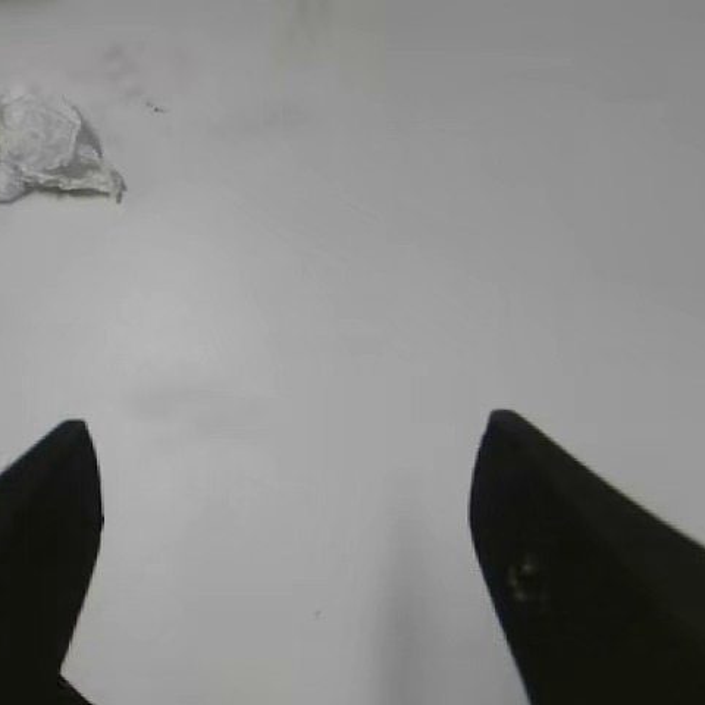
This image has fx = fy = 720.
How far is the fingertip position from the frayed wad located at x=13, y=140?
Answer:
29.7cm
